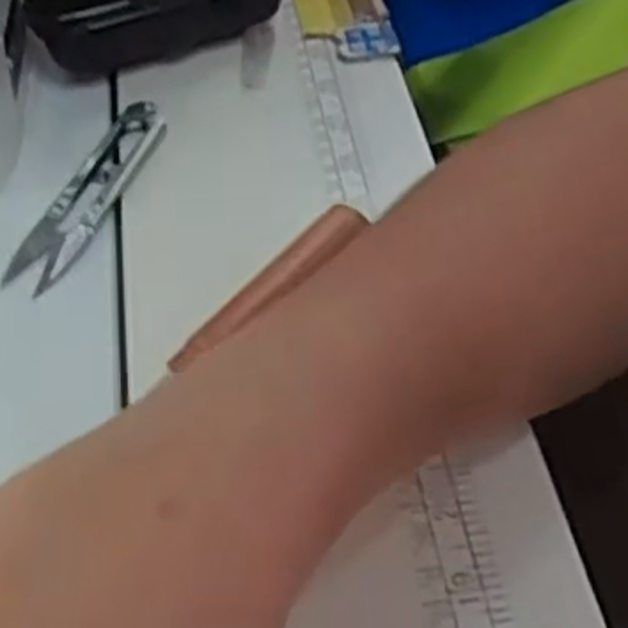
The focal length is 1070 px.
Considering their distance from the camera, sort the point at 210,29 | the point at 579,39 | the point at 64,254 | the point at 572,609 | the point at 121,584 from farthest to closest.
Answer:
the point at 579,39, the point at 210,29, the point at 64,254, the point at 572,609, the point at 121,584

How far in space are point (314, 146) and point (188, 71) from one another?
0.076m

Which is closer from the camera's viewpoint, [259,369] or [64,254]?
[259,369]

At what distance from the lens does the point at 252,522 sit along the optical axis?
0.228 meters

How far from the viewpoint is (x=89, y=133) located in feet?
1.410

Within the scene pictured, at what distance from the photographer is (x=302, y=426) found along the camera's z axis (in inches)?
9.51

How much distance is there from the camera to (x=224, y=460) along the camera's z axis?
0.761 ft

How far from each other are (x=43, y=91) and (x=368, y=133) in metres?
0.149

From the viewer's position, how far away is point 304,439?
23.9 cm

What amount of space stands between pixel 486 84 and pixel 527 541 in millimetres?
433

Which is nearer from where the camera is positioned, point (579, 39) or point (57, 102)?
point (57, 102)

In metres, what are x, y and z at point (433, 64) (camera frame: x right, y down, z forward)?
(0.082, -0.172, 0.729)

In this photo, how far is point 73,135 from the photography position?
427 millimetres

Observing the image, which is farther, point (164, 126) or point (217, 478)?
point (164, 126)

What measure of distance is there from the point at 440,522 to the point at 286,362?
0.081 meters

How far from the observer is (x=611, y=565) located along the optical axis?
0.666 m

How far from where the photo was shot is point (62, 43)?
1.506 feet

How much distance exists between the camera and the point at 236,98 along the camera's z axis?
0.436 meters

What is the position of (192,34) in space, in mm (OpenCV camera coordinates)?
(-56, -128, 478)

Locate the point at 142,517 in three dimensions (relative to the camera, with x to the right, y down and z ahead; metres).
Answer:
(-0.035, 0.042, 0.223)

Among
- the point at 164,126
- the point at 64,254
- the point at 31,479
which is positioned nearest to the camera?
the point at 31,479

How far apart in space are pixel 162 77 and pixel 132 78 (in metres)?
0.013
